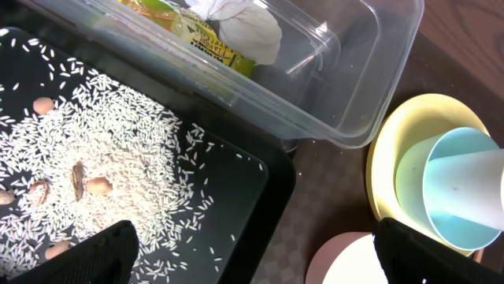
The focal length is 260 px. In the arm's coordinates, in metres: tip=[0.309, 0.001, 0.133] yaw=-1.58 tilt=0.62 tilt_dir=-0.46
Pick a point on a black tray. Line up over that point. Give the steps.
Black tray: at (250, 194)
Spot straight below the gripper: (206, 194)
Offset right in the picture ~ 0.041 m
Offset up in the picture ~ -0.001 m
Picture right, in the arm's axes = (cos(yaw), sin(yaw)) = (cos(-1.58), sin(-1.58)) = (-0.009, -1.000)
Picture up, in the arm's axes = (-sin(yaw), cos(yaw)) = (1.000, -0.009)
Move = offset right * picture right + offset up * picture up = 0.041 * (-0.009, -1.000) + (-0.001) * (1.000, -0.009) = (-0.001, -0.041) m
Target = tip + move = (0.309, 0.001) + (-0.001, -0.041) = (0.308, -0.040) m
Length of the move = sqrt((-0.001)**2 + (-0.041)**2) = 0.041 m
Already lined up (within 0.02 m)? 0.041 >= 0.02, so no
